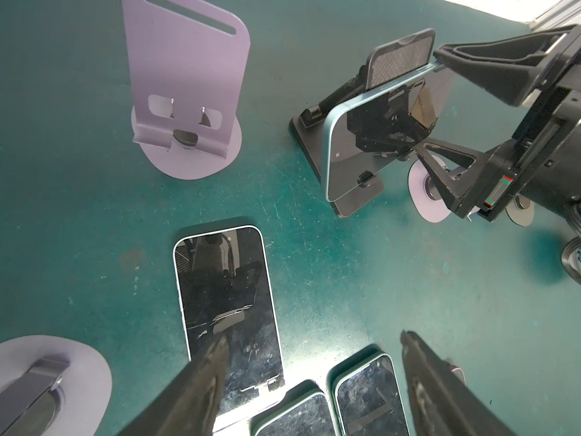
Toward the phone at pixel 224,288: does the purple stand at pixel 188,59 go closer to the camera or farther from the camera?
farther
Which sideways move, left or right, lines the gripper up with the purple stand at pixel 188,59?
left
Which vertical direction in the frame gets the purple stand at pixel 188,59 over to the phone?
down
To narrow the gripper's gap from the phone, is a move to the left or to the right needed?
left
